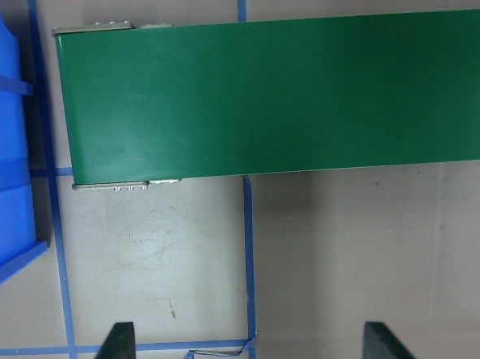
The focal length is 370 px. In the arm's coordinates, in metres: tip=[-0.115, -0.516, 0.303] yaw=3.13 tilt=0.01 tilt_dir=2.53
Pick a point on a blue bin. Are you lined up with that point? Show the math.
Blue bin: at (1, 244)
Where the gripper would land: (232, 210)
Error right in the image: about -0.245 m
Error up in the image: about -0.016 m
Image right, in the arm's axes = (cos(yaw), sin(yaw)) = (cos(3.13), sin(3.13)) = (-1.000, 0.012)
Image up, in the arm's axes = (-sin(yaw), cos(yaw)) = (-0.012, -1.000)
Move = error right * image right + error up * image up = -0.245 * (-1.000, 0.012) + (-0.016) * (-0.012, -1.000) = (0.245, 0.013) m
Goal = tip + move = (-0.115, -0.516) + (0.245, 0.013) = (0.130, -0.503) m
Length of the move = sqrt(0.245^2 + 0.013^2) = 0.245 m
Lined up (within 0.02 m)? 0.245 >= 0.02, so no
